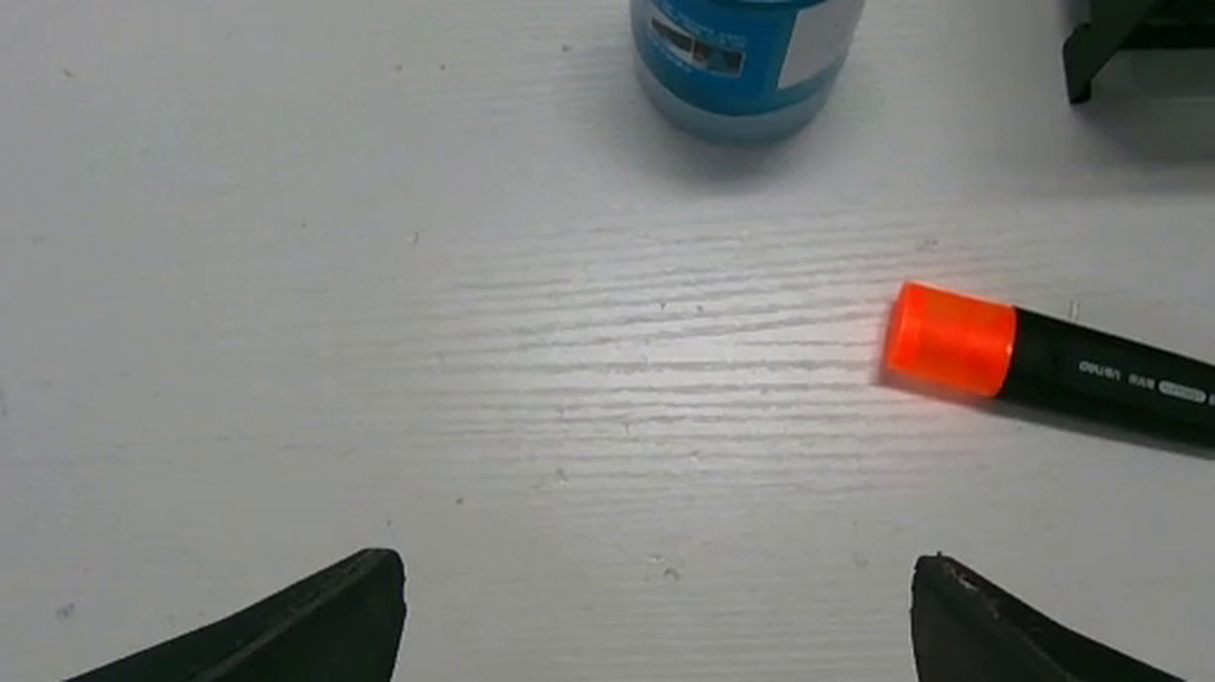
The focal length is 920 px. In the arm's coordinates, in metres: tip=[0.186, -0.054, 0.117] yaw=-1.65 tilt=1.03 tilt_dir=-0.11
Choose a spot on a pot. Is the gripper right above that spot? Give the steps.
Pot: pixel (748, 5)
Where the gripper would land: (646, 587)
Error right in the picture ≈ 0.021 m
Error up in the picture ≈ 0.130 m
Picture right, in the arm's axes = (cos(yaw), sin(yaw)) = (cos(-1.65), sin(-1.65)) = (-0.079, -0.997)
Picture up, in the arm's axes = (-sin(yaw), cos(yaw)) = (0.997, -0.079)
Move = error right × picture right + error up × picture up = 0.021 × (-0.079, -0.997) + 0.130 × (0.997, -0.079) = (0.128, -0.031) m
New position = tip + move = (0.186, -0.054) + (0.128, -0.031) = (0.314, -0.085) m
Length of the move = √(0.128² + (-0.031)²) = 0.132 m
Lined up (within 0.02 m)? 0.132 ≥ 0.02, so no
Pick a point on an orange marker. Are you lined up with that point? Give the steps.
Orange marker: pixel (1071, 370)
Where the gripper would land: (646, 587)
Error right in the picture ≈ 0.117 m
Error up in the picture ≈ 0.059 m
Picture right, in the arm's axes = (cos(yaw), sin(yaw)) = (cos(-1.65), sin(-1.65)) = (-0.079, -0.997)
Picture up, in the arm's axes = (-sin(yaw), cos(yaw)) = (0.997, -0.079)
Move = error right × picture right + error up × picture up = 0.117 × (-0.079, -0.997) + 0.059 × (0.997, -0.079) = (0.050, -0.121) m
New position = tip + move = (0.186, -0.054) + (0.050, -0.121) = (0.236, -0.175) m
Length of the move = √(0.050² + (-0.121)²) = 0.131 m
Lined up (within 0.02 m)? 0.131 ≥ 0.02, so no
